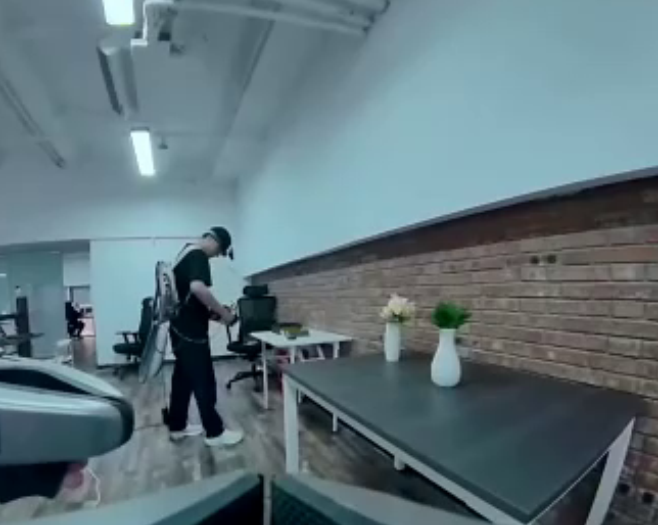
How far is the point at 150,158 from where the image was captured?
11.351 feet

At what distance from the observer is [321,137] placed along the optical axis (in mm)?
2536

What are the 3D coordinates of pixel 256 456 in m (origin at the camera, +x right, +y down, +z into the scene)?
(-0.461, 1.315, 1.781)

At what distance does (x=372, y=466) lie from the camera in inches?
67.11

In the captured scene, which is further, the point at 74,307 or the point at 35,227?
the point at 74,307

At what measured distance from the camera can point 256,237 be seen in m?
4.193

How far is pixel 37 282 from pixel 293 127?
4.657m

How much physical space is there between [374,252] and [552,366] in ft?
4.273

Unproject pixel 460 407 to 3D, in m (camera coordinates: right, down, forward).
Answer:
(0.405, 0.410, 0.834)

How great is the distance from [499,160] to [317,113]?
1787 mm

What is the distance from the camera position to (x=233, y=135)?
3804mm

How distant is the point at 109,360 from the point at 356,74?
483.4cm

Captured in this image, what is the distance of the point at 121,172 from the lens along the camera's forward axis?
428.1 centimetres

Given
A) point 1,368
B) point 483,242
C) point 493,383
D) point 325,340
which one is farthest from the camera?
point 325,340

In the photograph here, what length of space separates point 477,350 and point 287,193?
2411 millimetres

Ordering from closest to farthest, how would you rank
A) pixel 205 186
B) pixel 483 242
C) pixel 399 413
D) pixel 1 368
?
1. pixel 1 368
2. pixel 399 413
3. pixel 483 242
4. pixel 205 186

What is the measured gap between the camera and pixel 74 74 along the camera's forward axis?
2.347 meters

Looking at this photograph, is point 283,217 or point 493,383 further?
point 283,217

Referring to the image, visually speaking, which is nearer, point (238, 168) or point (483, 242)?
point (483, 242)

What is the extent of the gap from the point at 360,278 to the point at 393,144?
37.71 inches

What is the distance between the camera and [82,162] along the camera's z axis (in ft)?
12.881

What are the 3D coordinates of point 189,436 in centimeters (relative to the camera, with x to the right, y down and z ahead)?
(-107.8, 135.4, 199.3)

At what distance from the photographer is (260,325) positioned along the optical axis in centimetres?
369.9
